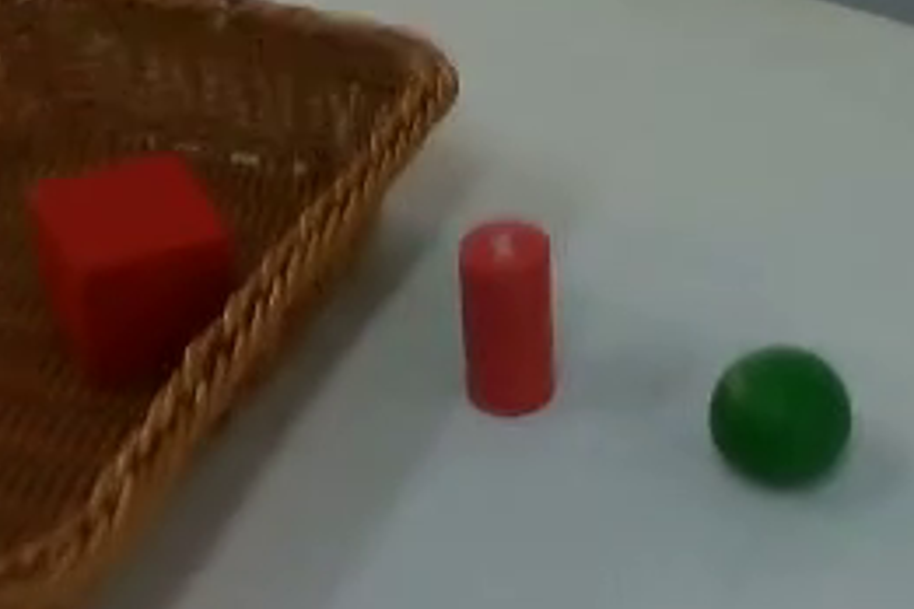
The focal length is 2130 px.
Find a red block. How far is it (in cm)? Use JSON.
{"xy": [131, 243], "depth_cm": 66.2}
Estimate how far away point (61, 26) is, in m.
0.787
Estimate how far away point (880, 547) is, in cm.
65.5
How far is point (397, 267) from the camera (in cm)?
76.4
